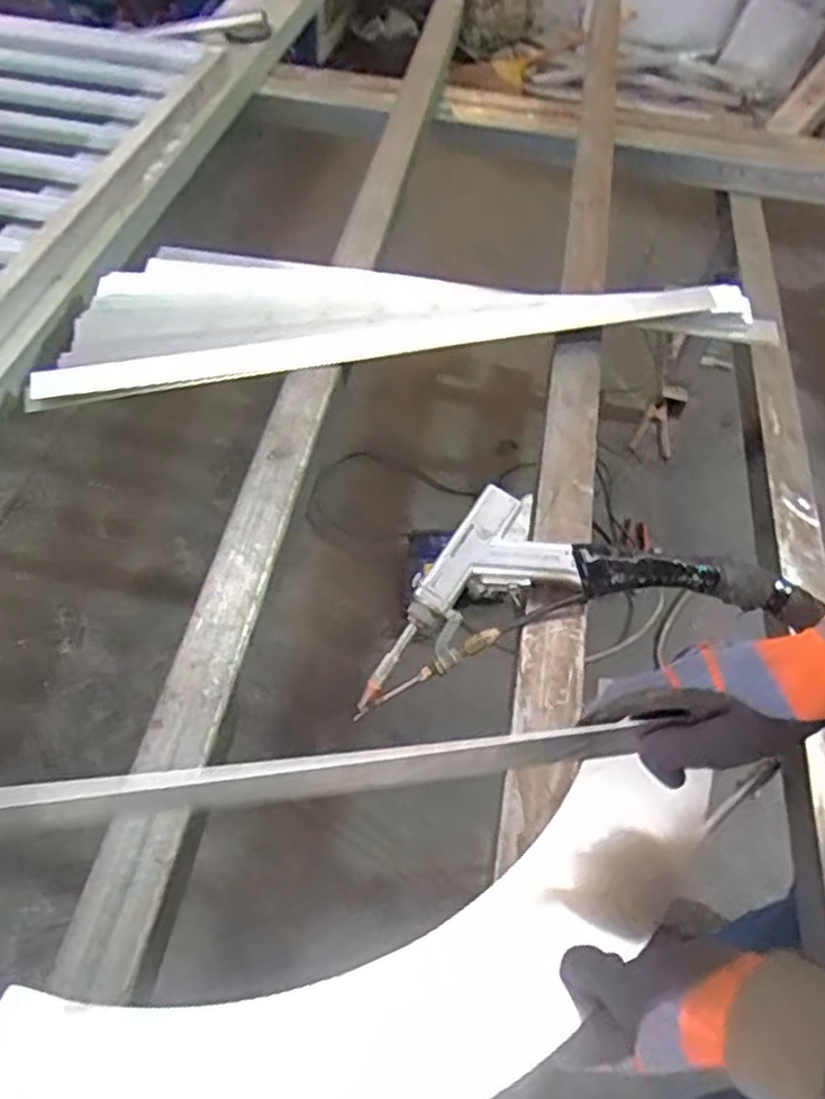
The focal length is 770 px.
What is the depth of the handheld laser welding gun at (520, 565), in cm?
73.8
